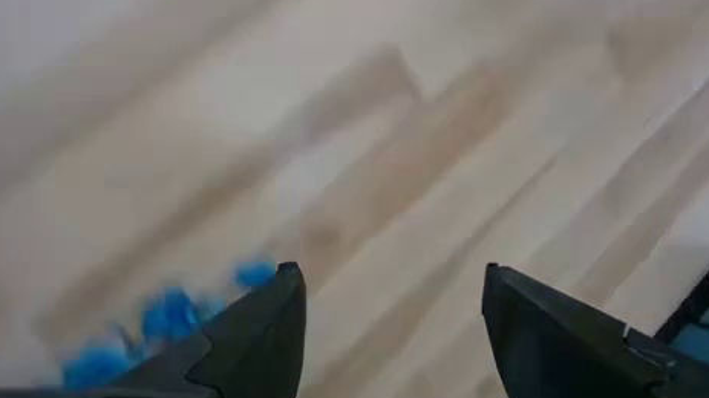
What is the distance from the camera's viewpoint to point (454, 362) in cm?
33.3

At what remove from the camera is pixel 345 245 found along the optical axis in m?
0.291

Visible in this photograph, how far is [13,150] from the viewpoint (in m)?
0.222

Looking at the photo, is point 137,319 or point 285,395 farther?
point 137,319

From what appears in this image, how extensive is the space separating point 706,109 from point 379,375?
33.3 centimetres

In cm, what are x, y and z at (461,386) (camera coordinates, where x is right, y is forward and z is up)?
(7.3, 33.8, -12.8)

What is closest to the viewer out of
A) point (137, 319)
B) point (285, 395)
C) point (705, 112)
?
point (285, 395)

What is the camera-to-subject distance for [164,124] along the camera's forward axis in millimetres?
245

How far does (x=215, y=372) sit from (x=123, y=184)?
207 mm

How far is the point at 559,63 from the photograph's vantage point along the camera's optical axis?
0.332 metres

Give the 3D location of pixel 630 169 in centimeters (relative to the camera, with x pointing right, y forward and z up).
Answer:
(20.6, 37.0, 2.2)

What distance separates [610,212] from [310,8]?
0.262 meters

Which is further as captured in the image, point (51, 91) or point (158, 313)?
point (158, 313)

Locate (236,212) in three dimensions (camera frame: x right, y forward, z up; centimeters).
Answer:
(-6.3, 26.4, -0.7)

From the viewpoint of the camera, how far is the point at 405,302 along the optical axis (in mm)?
312

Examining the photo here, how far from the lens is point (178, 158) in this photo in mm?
250

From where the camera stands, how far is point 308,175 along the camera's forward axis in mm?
277

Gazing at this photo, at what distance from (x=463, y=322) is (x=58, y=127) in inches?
10.25

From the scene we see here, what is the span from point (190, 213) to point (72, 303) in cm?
7.1

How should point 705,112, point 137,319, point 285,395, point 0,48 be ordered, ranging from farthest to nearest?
point 705,112 > point 137,319 > point 0,48 > point 285,395

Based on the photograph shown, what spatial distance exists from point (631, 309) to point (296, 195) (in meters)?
0.292

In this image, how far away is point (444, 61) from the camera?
299 mm

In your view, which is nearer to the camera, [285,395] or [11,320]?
[285,395]
